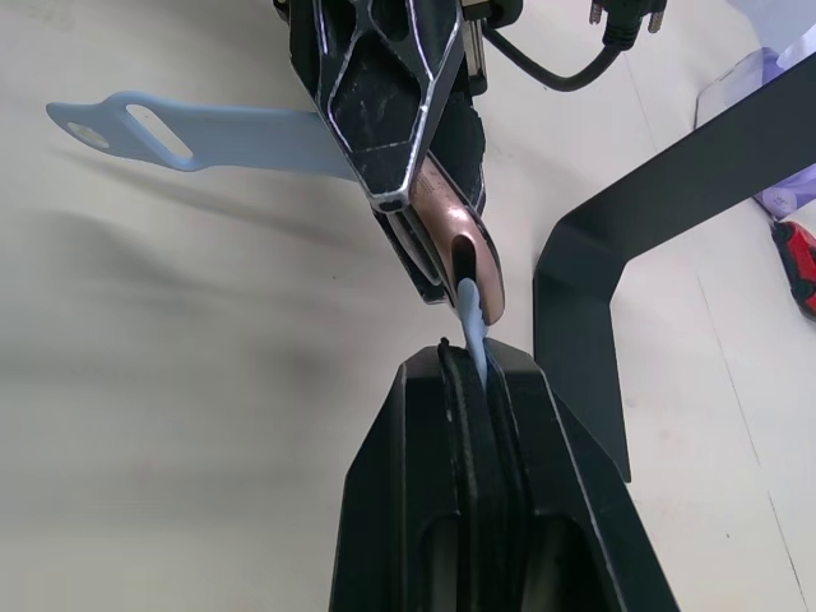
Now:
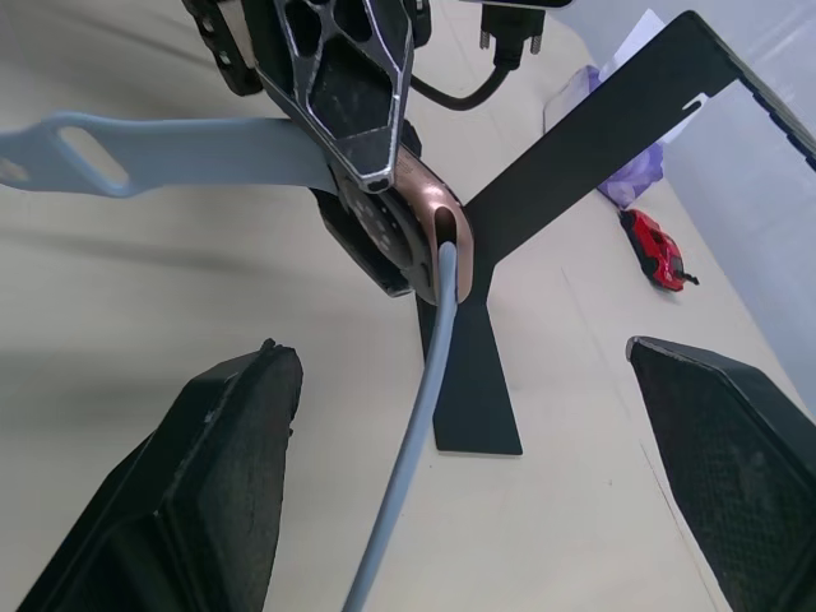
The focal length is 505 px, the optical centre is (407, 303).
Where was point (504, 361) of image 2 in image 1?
[621, 371]
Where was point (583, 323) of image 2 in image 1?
[716, 343]
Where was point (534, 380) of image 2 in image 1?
[653, 399]
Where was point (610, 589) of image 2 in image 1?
out of view
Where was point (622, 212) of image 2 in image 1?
[776, 224]
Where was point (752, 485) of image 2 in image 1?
on the gripper
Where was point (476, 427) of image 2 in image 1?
hidden
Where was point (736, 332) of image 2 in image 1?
out of view
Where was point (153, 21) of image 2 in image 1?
out of view
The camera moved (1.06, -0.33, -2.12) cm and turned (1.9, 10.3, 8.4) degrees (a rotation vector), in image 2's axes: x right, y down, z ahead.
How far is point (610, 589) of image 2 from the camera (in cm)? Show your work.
In image 1: out of view, so can't triangulate
Estimated depth ≈ 24.2 cm
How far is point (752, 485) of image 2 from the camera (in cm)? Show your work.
In image 1: it moves with the camera, so can't triangulate
Estimated depth ≈ 6.5 cm
